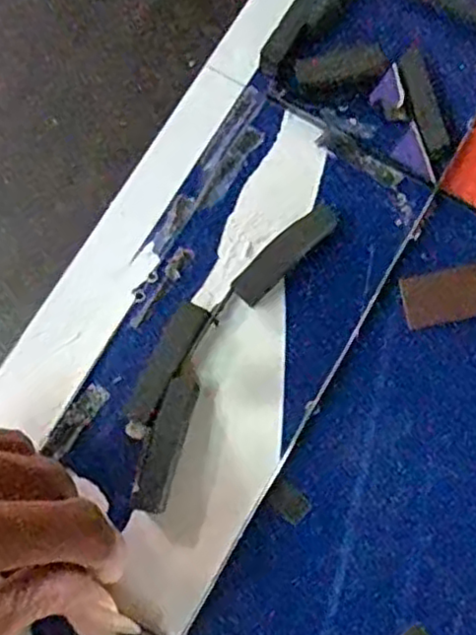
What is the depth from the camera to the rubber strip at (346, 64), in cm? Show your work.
Opposite edges: (295, 78), (386, 56)
Actual span across the line of sight ≈ 3.8 cm
Apparent span = √((386 − 295)² + (78 − 56)²) = 94 px
Focal length ≈ 710 px
Depth = focal length × actual span / apparent span = 710 × 3.8 / 94 = 28.7 cm
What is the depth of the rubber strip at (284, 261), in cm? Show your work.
Opposite edges: (238, 296), (332, 208)
Actual span across the line of sight ≈ 5.0 cm
Apparent span = √((332 − 238)² + (296 − 208)²) = 129 px
Depth = focal length × actual span / apparent span = 710 × 5.0 / 129 = 27.5 cm
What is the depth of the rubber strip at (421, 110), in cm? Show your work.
Opposite edges: (406, 50), (442, 157)
Actual span across the line of sight ≈ 4.6 cm
Apparent span = √((442 − 406)² + (157 − 50)²) = 113 px
Depth = focal length × actual span / apparent span = 710 × 4.6 / 113 = 28.9 cm
